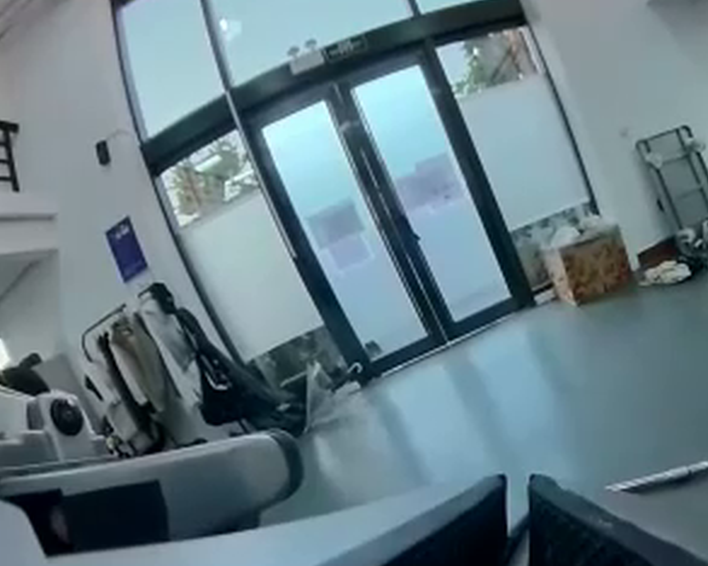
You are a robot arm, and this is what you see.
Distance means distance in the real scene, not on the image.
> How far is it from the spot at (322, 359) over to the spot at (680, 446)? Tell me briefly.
Around 2.80 meters.
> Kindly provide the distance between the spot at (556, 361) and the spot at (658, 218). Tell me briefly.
About 1.81 meters, straight-line.
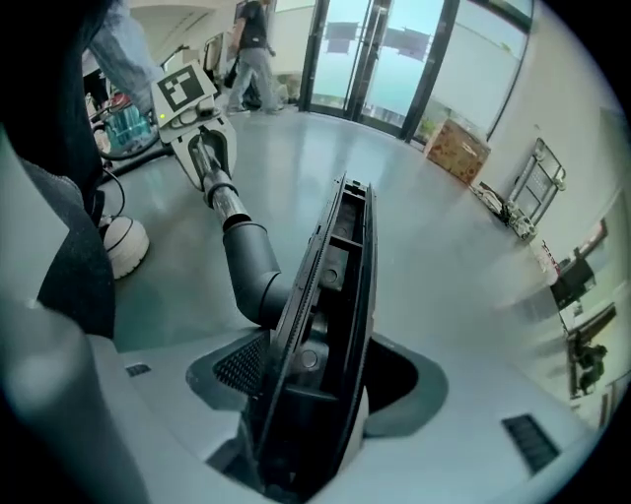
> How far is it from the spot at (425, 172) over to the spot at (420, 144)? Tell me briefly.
Around 1.38 meters.
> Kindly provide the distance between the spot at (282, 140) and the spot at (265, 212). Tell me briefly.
About 0.48 meters, straight-line.
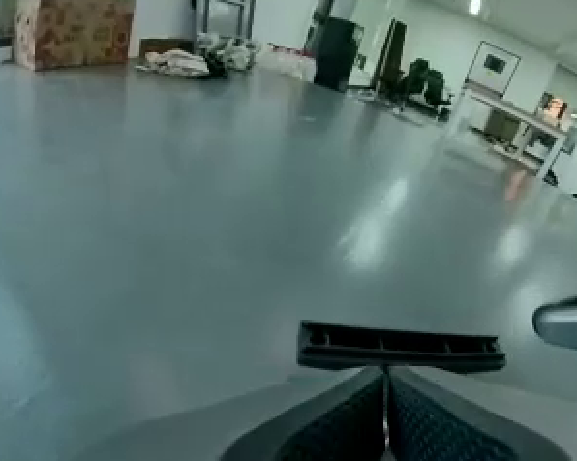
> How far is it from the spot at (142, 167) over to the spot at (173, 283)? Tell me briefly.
Around 0.35 meters.
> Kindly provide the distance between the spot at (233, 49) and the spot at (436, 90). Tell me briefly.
About 4.96 meters, straight-line.
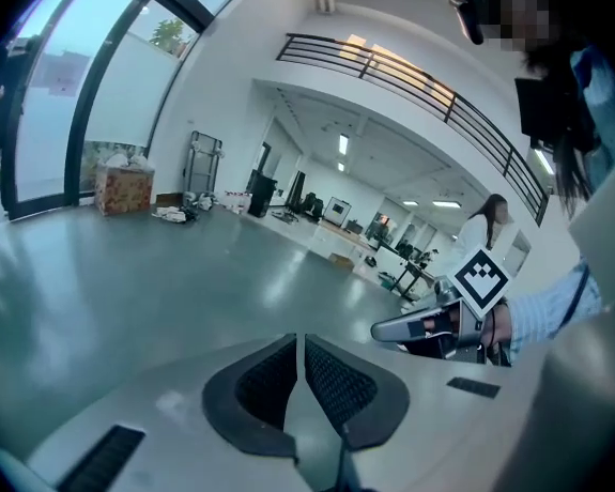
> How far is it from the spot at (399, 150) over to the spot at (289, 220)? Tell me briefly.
Around 3.40 meters.
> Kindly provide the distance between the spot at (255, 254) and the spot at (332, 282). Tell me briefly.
About 0.94 meters, straight-line.
